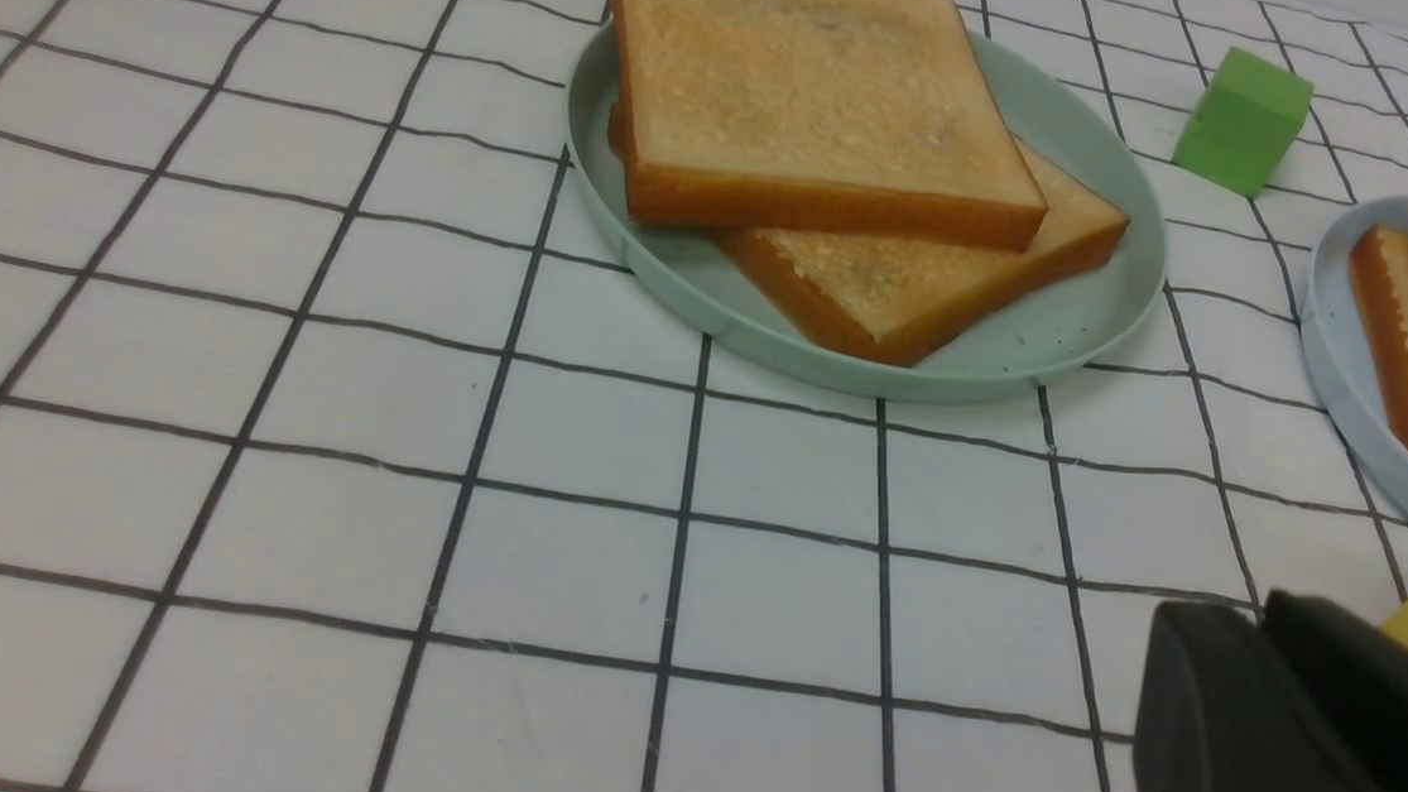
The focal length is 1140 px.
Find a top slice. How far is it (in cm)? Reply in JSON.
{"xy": [803, 84], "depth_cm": 32.9}
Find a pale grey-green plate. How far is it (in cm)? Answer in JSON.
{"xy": [1038, 339], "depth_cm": 33.3}
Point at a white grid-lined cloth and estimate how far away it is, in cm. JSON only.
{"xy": [466, 570], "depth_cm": 23.8}
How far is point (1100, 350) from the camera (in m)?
0.312
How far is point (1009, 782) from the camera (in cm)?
23.7
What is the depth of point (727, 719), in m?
0.231
